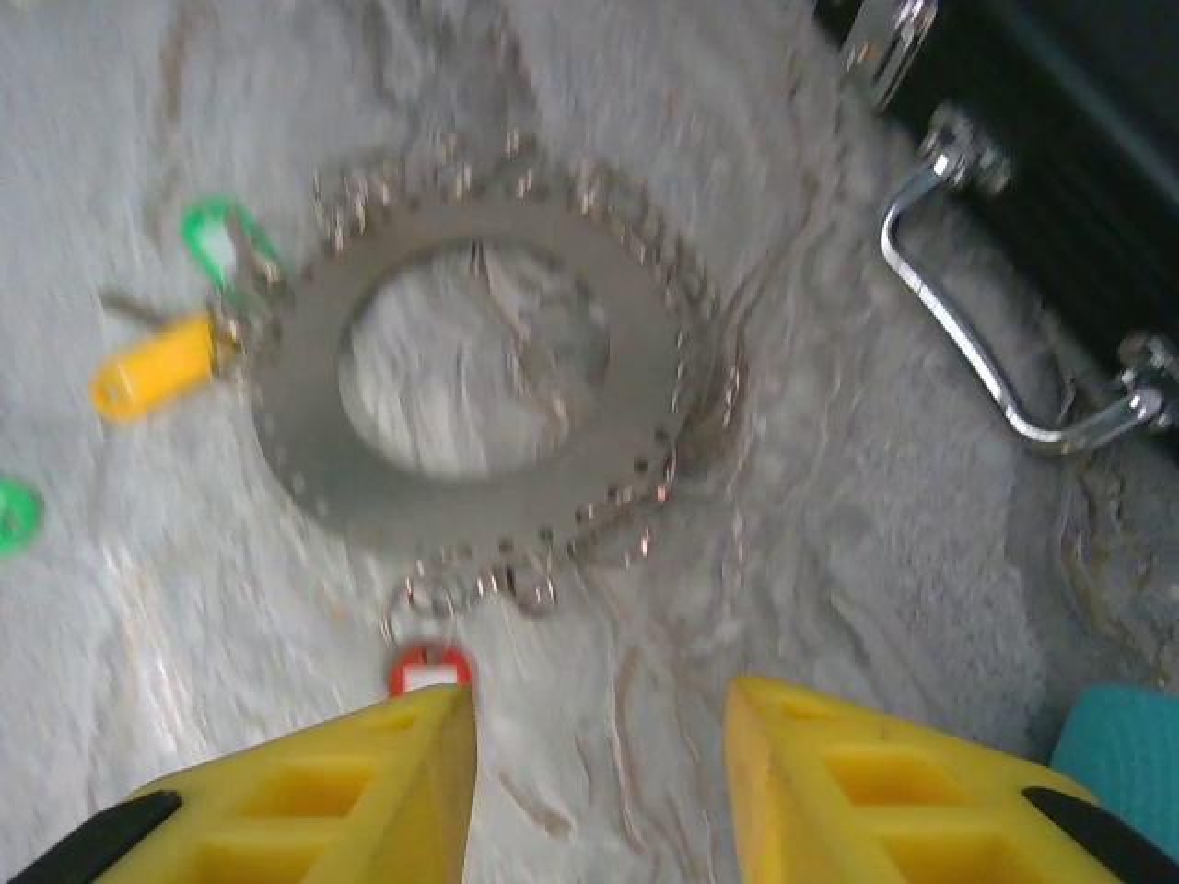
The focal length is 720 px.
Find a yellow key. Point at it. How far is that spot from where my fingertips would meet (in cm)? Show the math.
Where the fingertips would meet: at (600, 715), depth ≈ 9.3 cm
Yellow key: at (157, 369), depth ≈ 22.8 cm
Ahead = object depth - fingertip depth = 22.8 - 9.3 = 13.5 cm
Right of the fingertips ≈ -14.0 cm
Down from the fingertips ≈ -5.9 cm
Distance = √(ahead² + right² + down²) = √(13.5² + (-14.0)² + (-5.9)²) = 20.3 cm
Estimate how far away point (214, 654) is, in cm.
20.4
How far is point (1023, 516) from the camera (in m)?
0.22
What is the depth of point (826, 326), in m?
0.24
